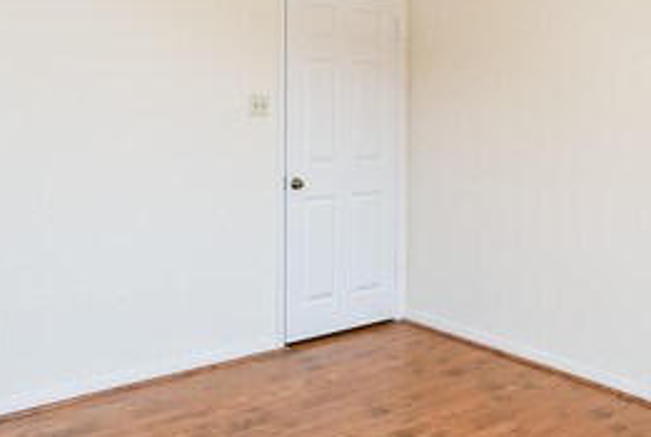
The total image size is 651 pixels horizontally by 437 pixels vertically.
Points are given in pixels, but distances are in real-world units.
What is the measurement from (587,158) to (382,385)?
58.6 inches

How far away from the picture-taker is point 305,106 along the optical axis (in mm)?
4377

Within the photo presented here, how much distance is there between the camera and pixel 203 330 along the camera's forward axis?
4195 millimetres

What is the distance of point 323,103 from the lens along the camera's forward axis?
14.6 feet

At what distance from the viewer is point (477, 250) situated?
4452 millimetres

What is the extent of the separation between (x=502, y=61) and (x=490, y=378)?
1654 millimetres

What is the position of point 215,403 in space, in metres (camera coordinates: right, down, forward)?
(-0.48, 0.82, 3.76)

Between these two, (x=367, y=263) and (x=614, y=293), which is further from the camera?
(x=367, y=263)

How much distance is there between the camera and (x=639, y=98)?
3.49 meters

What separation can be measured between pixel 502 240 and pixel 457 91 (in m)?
0.89

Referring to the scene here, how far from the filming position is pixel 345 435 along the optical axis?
3.38 metres

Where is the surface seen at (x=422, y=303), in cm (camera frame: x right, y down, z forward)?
(61, 51, 486)

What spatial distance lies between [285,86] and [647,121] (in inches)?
74.3

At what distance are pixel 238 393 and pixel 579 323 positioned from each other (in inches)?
66.8

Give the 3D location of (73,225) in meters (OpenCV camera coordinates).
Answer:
(-1.11, 0.02, 3.73)

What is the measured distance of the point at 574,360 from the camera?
3961mm

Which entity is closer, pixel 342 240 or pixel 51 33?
pixel 51 33

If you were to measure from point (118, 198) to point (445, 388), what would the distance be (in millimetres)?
1787

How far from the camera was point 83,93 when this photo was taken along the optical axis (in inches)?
144

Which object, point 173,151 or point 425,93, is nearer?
point 173,151

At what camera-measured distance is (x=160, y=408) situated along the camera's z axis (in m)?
3.71
